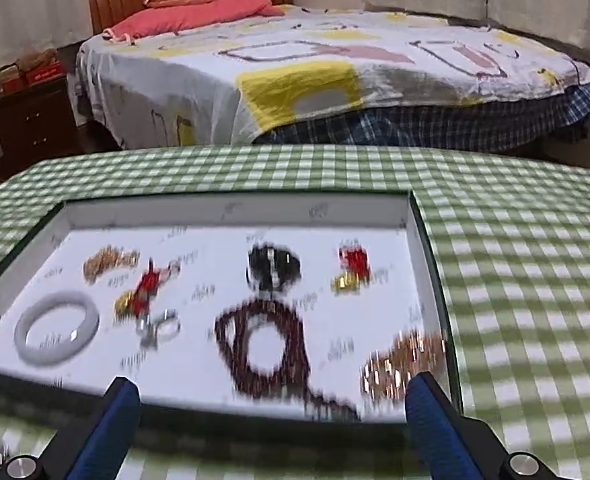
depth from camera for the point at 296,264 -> 29.5 cm
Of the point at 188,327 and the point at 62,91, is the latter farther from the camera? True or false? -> True
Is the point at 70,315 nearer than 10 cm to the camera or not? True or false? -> False
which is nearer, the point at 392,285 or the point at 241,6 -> The point at 392,285
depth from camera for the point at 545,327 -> 24.1 cm
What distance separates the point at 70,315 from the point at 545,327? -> 34.3 cm
